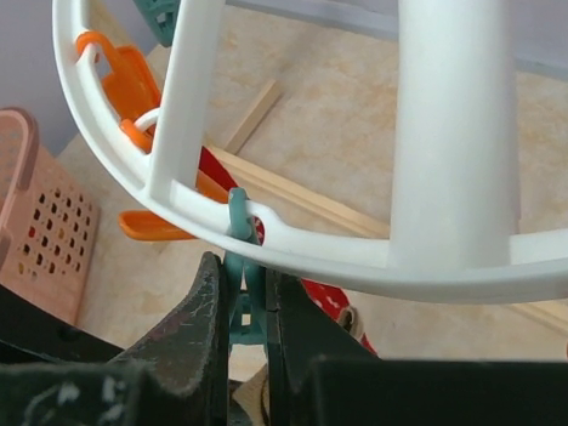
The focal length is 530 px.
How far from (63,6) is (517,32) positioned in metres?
0.57

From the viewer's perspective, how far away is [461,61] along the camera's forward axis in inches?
4.67

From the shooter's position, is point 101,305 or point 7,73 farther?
point 7,73

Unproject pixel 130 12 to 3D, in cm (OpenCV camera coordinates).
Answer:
(-26.0, -33.9, 86.6)

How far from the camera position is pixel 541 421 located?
34 millimetres

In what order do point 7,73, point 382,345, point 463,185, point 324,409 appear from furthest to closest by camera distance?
point 7,73 → point 382,345 → point 463,185 → point 324,409

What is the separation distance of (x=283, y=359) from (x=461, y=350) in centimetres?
44.7

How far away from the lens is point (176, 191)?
5.51 inches

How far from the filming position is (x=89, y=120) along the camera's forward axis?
0.16 m

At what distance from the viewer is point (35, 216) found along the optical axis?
1.897ft

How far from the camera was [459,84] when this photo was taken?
0.12 metres

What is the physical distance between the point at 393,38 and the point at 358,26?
6.0 centimetres

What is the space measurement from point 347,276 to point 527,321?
426mm

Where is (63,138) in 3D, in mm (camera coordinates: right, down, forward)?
(-361, -121, 845)

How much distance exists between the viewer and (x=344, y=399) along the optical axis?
0.04m

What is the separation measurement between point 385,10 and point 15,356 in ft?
2.21

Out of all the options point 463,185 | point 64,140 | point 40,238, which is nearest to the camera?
point 463,185

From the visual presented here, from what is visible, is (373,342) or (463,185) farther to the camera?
(373,342)

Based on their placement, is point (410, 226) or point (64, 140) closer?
point (410, 226)

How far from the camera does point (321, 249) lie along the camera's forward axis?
0.12 m

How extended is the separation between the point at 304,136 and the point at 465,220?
0.56 meters

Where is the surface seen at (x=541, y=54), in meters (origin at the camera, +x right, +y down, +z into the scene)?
(0.304, -0.188, 0.615)

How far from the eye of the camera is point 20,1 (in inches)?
28.19
